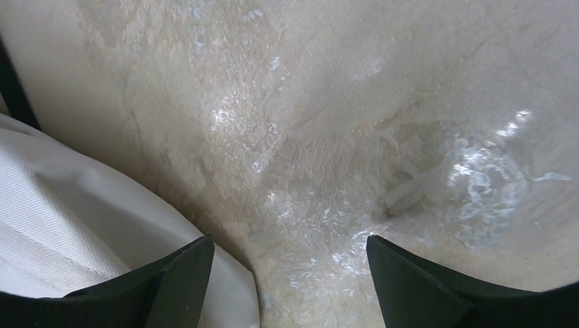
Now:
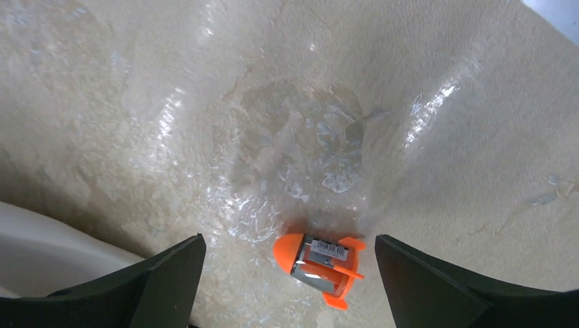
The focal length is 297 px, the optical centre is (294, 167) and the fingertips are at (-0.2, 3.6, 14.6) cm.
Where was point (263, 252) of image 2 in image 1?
[363, 285]
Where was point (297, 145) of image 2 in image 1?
[442, 189]
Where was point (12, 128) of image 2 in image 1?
[153, 110]
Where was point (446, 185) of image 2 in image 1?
out of view
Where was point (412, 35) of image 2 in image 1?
out of view
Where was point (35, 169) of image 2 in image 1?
[160, 152]
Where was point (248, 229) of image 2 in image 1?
[354, 259]
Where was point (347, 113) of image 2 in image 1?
[513, 169]
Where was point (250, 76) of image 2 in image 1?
[415, 109]
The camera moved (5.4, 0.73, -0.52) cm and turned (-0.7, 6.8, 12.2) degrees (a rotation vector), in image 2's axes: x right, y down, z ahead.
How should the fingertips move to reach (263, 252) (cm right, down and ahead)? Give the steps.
Same point in image 1: (363, 285)
Lens distortion: small
Without the rotation = (363, 285) rotated by (0.7, -6.8, -12.2) degrees = (349, 265)
Parallax in x = 349 - 263 = 86 px
Pixels from centre = 349 - 294 = 55 px
Depth = (focal length × move right - pixels from centre × move ahead) / parallax = (297 × 5.4 - 55 × (-0.52)) / 86 = (1603.8 - (-28.6)) / 86 = 1632.4 / 86 = 19.0 cm
Right of the camera = (x - centre x) × depth / focal length = (263 - 294) × 19.0 / 297 = -2.0 cm
Down from the camera = (y - centre y) × depth / focal length = (252 - 167) × 19.0 / 297 = 5.4 cm
From the fingertips = (right, down, depth) - fingertips = (-2.0, 5.4, 19.0) - (-0.2, 3.6, 14.6) = (-1.8, 1.8, 4.4) cm
Between the fingers? no
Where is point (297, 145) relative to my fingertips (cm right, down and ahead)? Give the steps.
Same point in image 1: (442, 189)
Lens distortion: small
Without the rotation = (442, 189) rotated by (0.7, -6.8, -12.2) degrees = (401, 158)
Parallax in x = 401 - 297 = 104 px
Pixels from centre = 401 - 294 = 107 px
Depth = (focal length × move right - pixels from centre × move ahead) / parallax = (297 × 5.4 - 107 × (-0.52)) / 104 = (1603.8 - (-55.64)) / 104 = 1659.44 / 104 = 16.0 cm
Right of the camera = (x - centre x) × depth / focal length = (297 - 294) × 16.0 / 297 = 0.2 cm
Down from the camera = (y - centre y) × depth / focal length = (145 - 167) × 16.0 / 297 = -1.2 cm
From the fingertips = (right, down, depth) - fingertips = (0.2, -1.2, 16.0) - (-0.2, 3.6, 14.6) = (0.4, -4.8, 1.4) cm
Between the fingers? no
